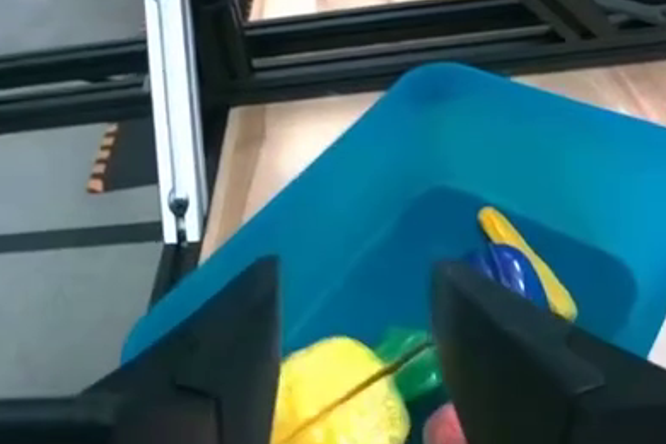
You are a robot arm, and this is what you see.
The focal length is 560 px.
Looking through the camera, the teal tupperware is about 22 centimeters away.
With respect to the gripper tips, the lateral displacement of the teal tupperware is 10 centimeters to the right.
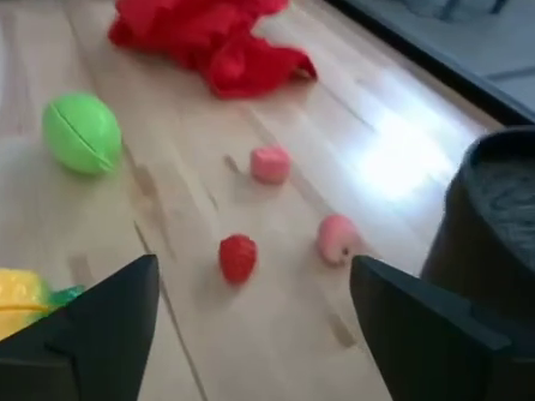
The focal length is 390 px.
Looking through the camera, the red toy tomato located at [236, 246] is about 22 centimeters away.
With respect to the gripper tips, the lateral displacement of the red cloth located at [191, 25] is 4 centimeters to the left.
